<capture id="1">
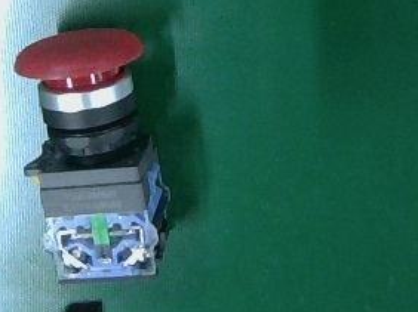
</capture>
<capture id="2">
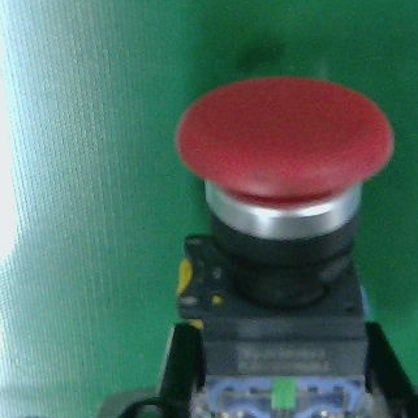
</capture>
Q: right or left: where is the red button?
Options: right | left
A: right
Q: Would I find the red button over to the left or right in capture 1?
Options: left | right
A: left
